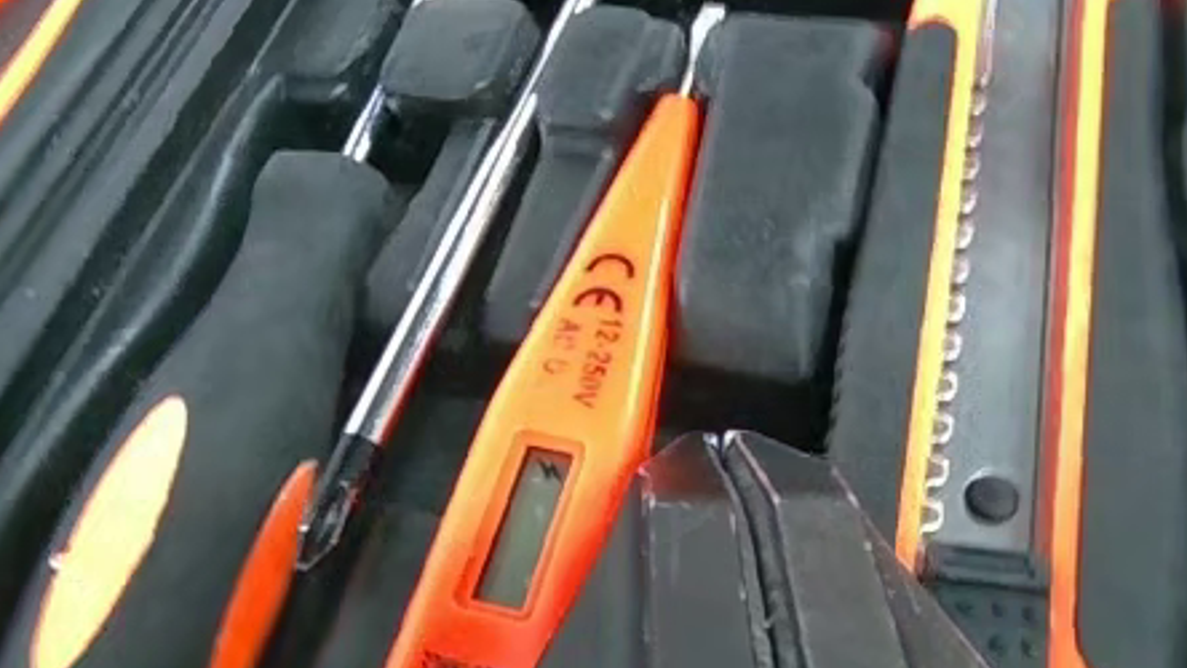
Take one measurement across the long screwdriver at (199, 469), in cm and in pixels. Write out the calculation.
Real size ≈ 2.2 cm
Edge pixels: (112, 430), (297, 514)
Size in the image = √((297 − 112)² + (514 − 430)²) = 203 px
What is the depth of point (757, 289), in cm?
11.1
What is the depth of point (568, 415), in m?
0.106
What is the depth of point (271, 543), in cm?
10.7
